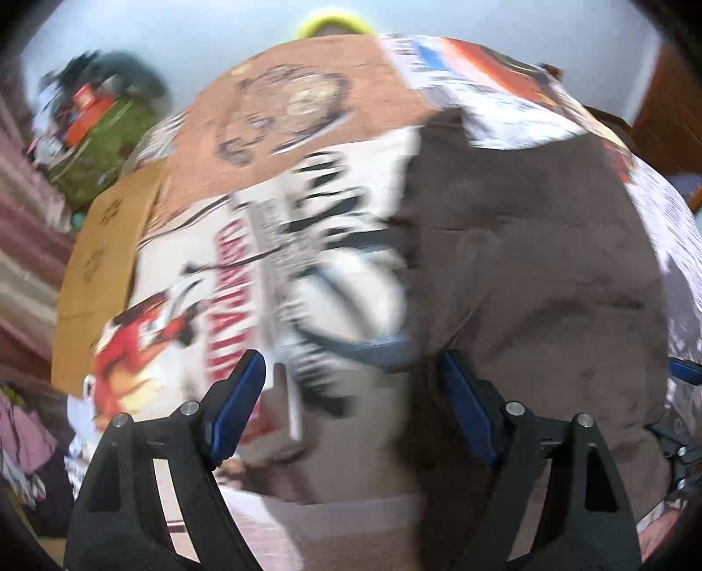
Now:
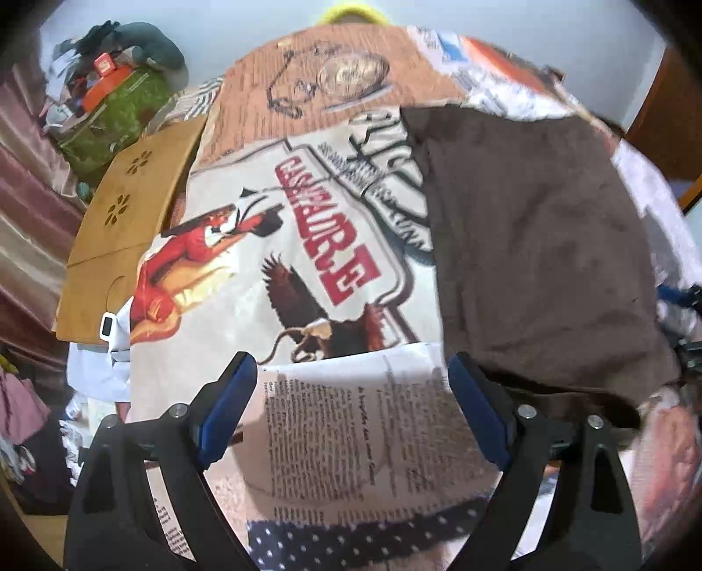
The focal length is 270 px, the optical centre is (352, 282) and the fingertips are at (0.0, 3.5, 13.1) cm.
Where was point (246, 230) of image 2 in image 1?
[171, 336]
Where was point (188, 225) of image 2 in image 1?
[130, 316]
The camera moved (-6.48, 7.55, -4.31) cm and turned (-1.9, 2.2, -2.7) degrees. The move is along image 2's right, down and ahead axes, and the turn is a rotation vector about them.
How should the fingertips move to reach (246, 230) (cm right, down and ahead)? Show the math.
Same point in image 1: (171, 336)
Lens distortion: too large to triangulate
Depth ≈ 21.9 cm
Right of the camera ≈ -9.2 cm
Down from the camera ≈ -4.5 cm
Offset = (right, down, depth) − fingertips = (-9.2, -4.5, 21.9) − (0.0, 3.5, 13.1) = (-9.2, -8.0, 8.8) cm
If I closed now, would that point be between the fingertips? no
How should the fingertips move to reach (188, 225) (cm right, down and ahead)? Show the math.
Same point in image 1: (130, 316)
Lens distortion: too large to triangulate
Depth ≈ 24.1 cm
Right of the camera ≈ -17.2 cm
Down from the camera ≈ -5.9 cm
Offset = (right, down, depth) − fingertips = (-17.2, -5.9, 24.1) − (0.0, 3.5, 13.1) = (-17.2, -9.4, 11.0) cm
If I closed now, would that point be between the fingertips? no
